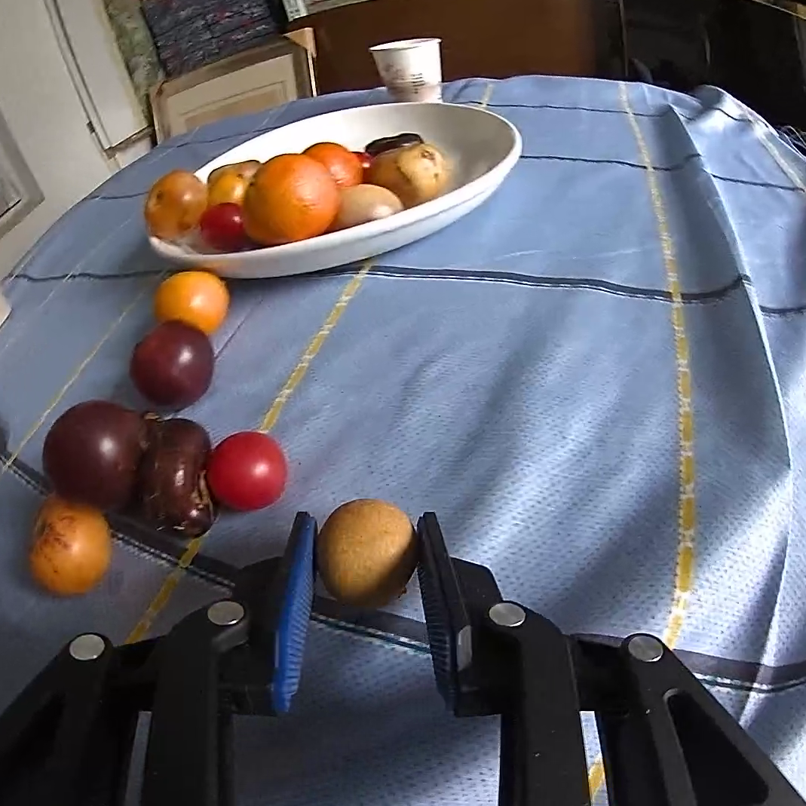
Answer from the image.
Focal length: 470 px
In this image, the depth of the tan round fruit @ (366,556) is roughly 0.11 m.
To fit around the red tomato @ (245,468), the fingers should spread 0.03 m.
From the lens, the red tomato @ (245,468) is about 0.15 m away.
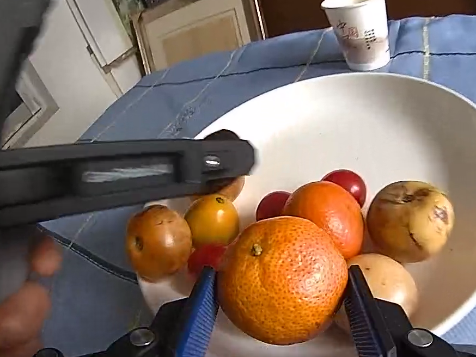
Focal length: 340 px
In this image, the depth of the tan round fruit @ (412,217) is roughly 0.15 m.
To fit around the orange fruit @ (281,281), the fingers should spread 0.04 m.
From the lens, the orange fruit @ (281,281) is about 0.10 m away.
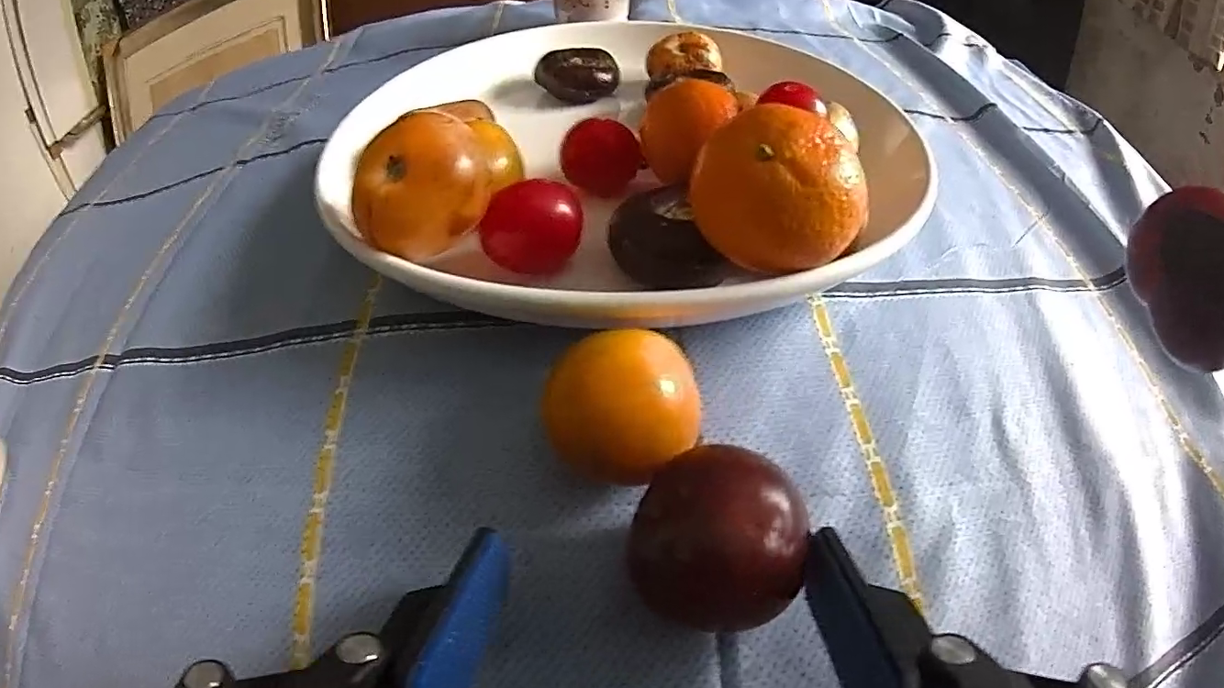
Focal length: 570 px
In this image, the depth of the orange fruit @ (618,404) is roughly 0.12 m.
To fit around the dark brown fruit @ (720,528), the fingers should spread 0.04 m.
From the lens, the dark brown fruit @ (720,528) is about 0.11 m away.
